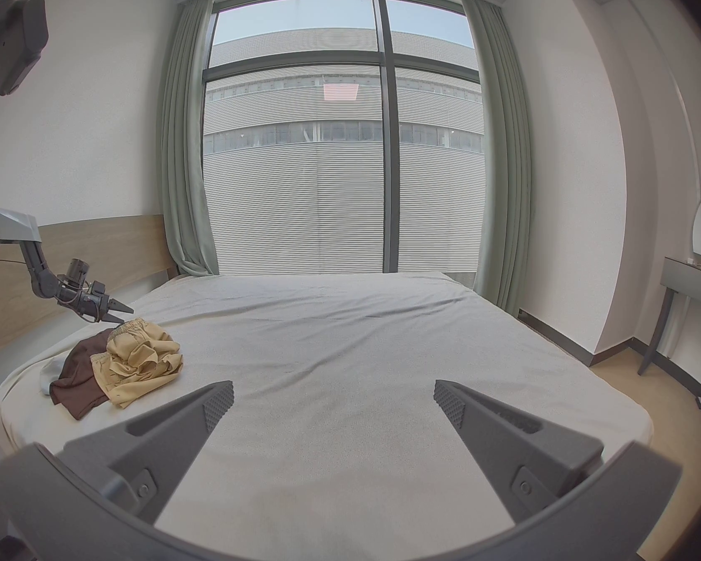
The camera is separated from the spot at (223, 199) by 4.5 ft.
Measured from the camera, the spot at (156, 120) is 3.2 ft away.
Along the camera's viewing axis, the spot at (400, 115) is 4.1 ft out.
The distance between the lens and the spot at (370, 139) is 4.5 ft.
